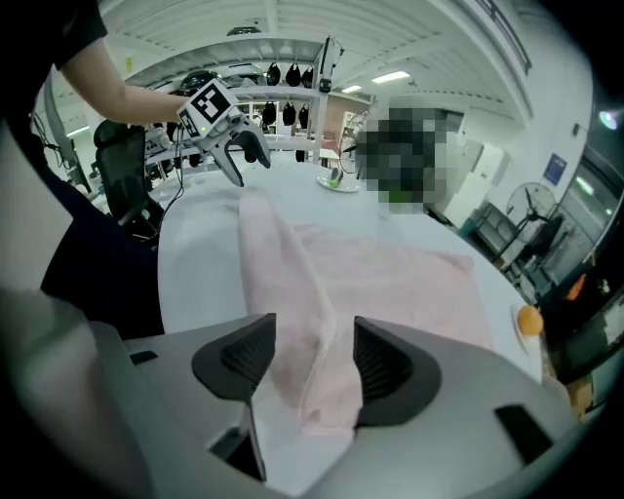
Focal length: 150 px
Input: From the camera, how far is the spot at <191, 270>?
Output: Approximately 195 millimetres.
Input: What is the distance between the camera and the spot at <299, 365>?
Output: Looks like 134 millimetres.
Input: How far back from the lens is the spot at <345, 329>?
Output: Close to 167 millimetres.
